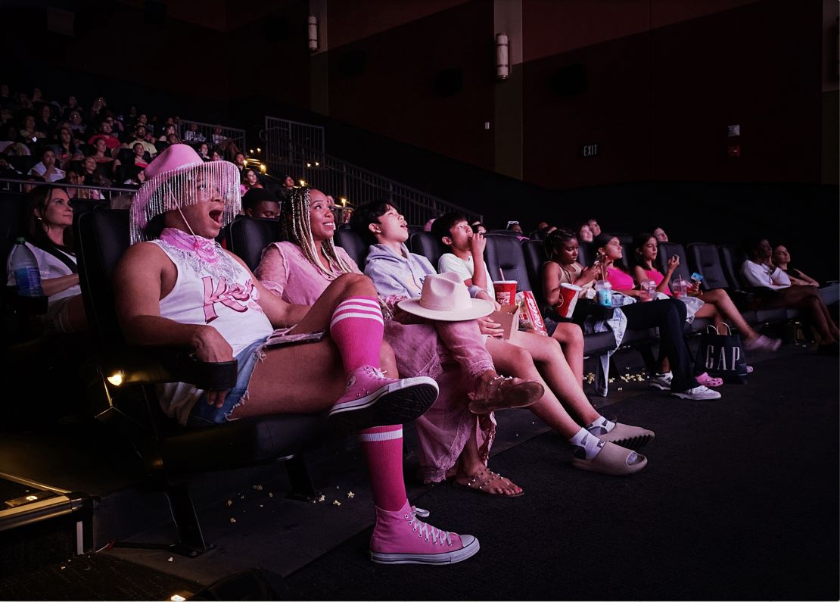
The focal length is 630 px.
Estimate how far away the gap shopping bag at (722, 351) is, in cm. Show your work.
Endpoints: (712, 326), (712, 377)
Real span: about 26.9 cm
Span in the image = 377 - 326 = 51 px
Depth = focal length * real span / span in the image = 630 * 26.9 / 51 = 332.3 cm
